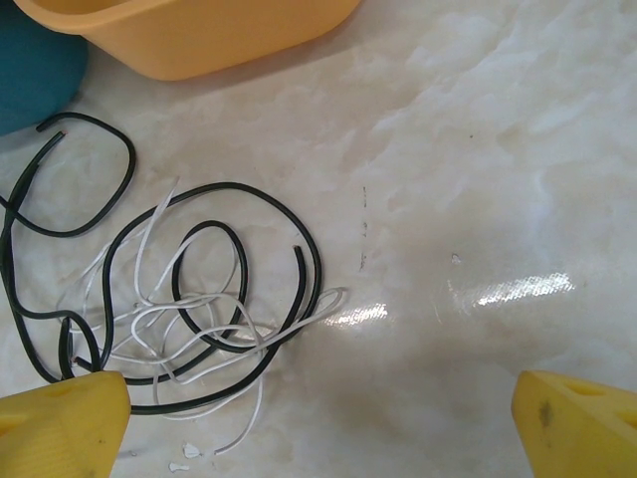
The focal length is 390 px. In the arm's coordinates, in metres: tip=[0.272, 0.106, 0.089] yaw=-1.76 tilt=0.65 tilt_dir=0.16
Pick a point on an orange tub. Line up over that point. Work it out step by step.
Orange tub: pixel (166, 39)
Going straight down, the gripper lands at: (367, 351)
Gap right in the picture: about -0.075 m
Gap up in the picture: about 0.131 m
Picture right, in the arm's axes = (cos(yaw), sin(yaw)) = (cos(-1.76), sin(-1.76)) = (-0.188, -0.982)
Picture up, in the arm's axes = (-sin(yaw), cos(yaw)) = (0.982, -0.188)
Move = gap right * picture right + gap up * picture up = -0.075 * (-0.188, -0.982) + 0.131 * (0.982, -0.188) = (0.143, 0.049) m
Goal = tip + move = (0.272, 0.106) + (0.143, 0.049) = (0.415, 0.155) m
Distance to move = sqrt(0.143^2 + 0.049^2) = 0.151 m
Already lined up (within 0.02 m)? 0.151 >= 0.02, so no
